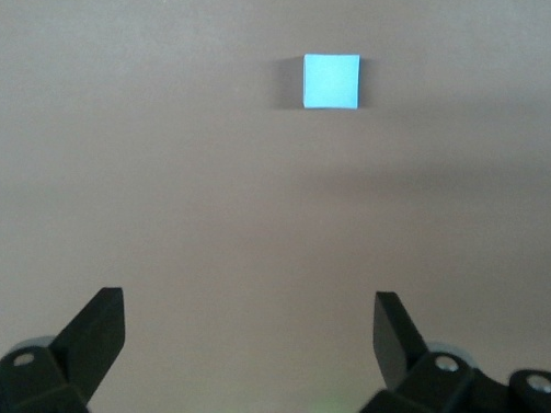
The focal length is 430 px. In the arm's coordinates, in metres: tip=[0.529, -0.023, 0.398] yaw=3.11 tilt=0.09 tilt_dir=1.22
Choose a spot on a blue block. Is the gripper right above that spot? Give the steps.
Blue block: pixel (330, 73)
Going straight down, the gripper lands at: (276, 150)
Gap right in the image ≈ 0.064 m
Gap up in the image ≈ 0.096 m
Image right, in the arm's axes = (cos(yaw), sin(yaw)) = (cos(3.11), sin(3.11)) = (-1.000, 0.032)
Image up, in the arm's axes = (-sin(yaw), cos(yaw)) = (-0.032, -1.000)
Move = gap right × image right + gap up × image up = 0.064 × (-1.000, 0.032) + 0.096 × (-0.032, -1.000) = (-0.067, -0.094) m
Goal = tip + move = (0.529, -0.023) + (-0.067, -0.094) = (0.462, -0.117) m
Distance to move = √((-0.067)² + (-0.094)²) = 0.115 m
Lined up (within 0.02 m)? 0.115 ≥ 0.02, so no
